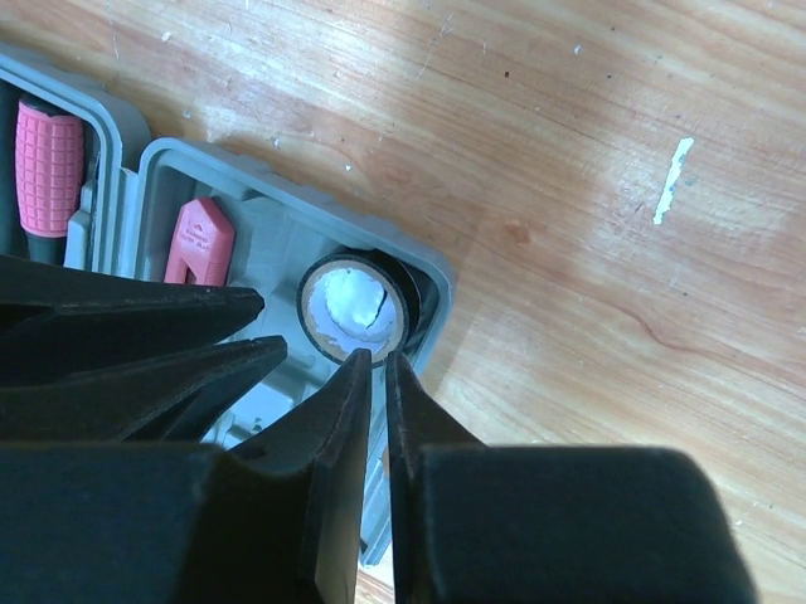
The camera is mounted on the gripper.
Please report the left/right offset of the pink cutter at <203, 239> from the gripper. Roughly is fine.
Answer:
68 millimetres to the left.
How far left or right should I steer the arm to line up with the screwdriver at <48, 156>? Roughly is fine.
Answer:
128 millimetres to the left.
